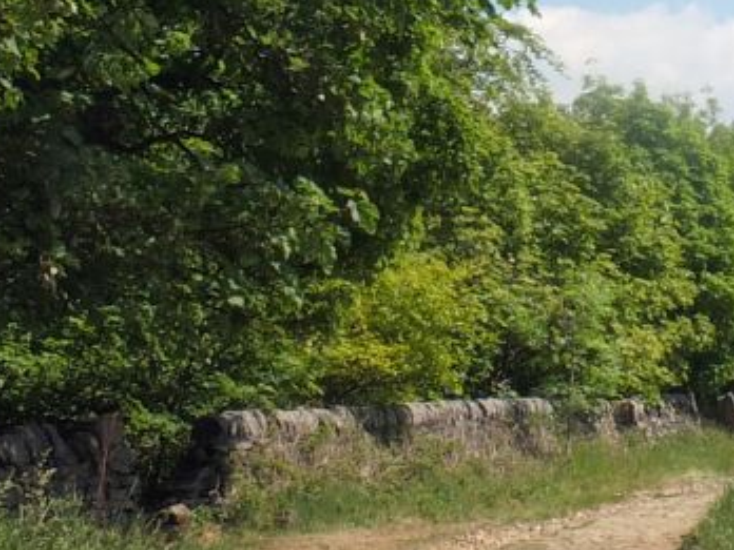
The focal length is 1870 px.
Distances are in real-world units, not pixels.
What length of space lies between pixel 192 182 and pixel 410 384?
11.6 meters

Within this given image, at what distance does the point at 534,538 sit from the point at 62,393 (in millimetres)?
4923

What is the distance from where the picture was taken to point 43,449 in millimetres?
17131

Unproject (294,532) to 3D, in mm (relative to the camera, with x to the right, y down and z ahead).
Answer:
(-675, 2459, 17951)

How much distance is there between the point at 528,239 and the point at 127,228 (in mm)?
19311

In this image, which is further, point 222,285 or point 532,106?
point 532,106

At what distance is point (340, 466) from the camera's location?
21277 millimetres

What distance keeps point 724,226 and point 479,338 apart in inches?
657

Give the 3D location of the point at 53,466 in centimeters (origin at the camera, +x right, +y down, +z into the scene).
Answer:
(-287, 178, 1763)

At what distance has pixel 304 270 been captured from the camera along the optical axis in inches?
609

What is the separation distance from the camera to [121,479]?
61.1 feet

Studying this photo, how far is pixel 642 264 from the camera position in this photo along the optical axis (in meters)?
37.8

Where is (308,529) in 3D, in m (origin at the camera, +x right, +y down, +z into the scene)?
(-0.54, 2.47, 18.16)

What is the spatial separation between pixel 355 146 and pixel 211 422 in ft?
18.8

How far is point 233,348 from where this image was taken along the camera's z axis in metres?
18.7

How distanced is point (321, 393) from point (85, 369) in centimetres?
518

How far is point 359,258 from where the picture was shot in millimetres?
16610

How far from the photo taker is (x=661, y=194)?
4014 cm

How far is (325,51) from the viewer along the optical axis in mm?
13858

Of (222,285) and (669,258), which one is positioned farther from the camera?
(669,258)
